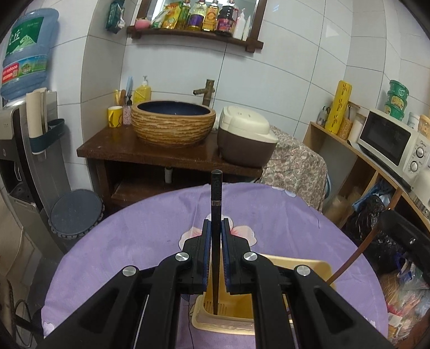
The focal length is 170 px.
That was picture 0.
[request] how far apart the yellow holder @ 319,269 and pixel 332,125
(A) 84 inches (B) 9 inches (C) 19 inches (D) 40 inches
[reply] (D) 40 inches
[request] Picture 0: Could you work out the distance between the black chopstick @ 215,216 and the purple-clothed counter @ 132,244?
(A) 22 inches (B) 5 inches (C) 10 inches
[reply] (C) 10 inches
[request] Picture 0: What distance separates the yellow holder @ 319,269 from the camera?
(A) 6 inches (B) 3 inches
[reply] (A) 6 inches
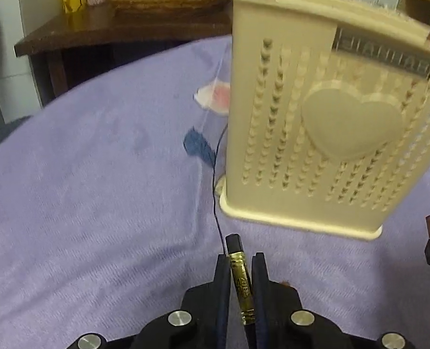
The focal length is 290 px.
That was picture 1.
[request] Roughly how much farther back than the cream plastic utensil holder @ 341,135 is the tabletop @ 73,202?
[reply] 3 inches
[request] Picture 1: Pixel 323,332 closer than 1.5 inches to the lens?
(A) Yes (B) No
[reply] (B) No
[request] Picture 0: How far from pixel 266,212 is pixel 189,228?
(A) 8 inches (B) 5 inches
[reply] (A) 8 inches
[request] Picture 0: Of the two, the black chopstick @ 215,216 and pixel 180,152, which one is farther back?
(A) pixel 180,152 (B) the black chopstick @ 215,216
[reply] (A) pixel 180,152
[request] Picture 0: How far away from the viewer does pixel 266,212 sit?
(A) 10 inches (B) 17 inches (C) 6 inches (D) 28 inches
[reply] (B) 17 inches
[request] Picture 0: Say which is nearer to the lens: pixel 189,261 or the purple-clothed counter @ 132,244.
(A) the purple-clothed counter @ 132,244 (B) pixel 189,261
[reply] (B) pixel 189,261
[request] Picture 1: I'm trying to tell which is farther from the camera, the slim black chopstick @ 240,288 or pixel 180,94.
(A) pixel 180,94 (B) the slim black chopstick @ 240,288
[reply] (A) pixel 180,94
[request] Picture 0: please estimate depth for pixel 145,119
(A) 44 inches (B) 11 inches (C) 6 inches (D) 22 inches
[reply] (D) 22 inches
